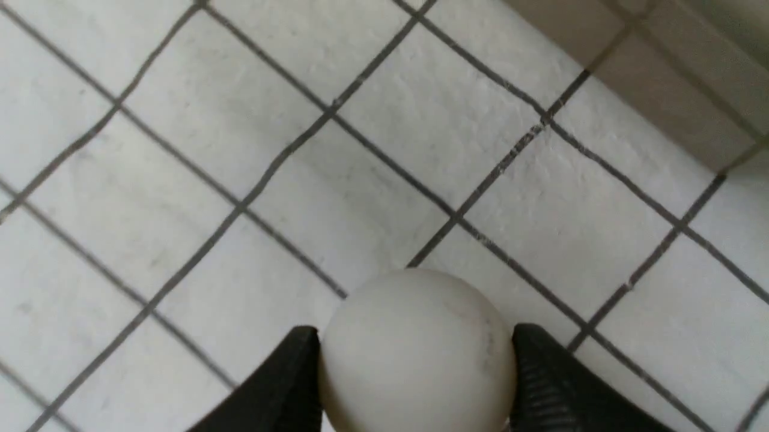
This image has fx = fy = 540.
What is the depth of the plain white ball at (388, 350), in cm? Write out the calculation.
Physical size ≈ 3.8 cm
Edge pixels: (321, 350), (512, 350)
Size in the image = 512 - 321 = 191 px
Distance = focal length * physical size / size in the image = 540 * 3.8 / 191 = 10.7 cm
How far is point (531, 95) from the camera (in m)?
0.158
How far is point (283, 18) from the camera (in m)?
0.161
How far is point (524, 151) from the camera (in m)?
0.156
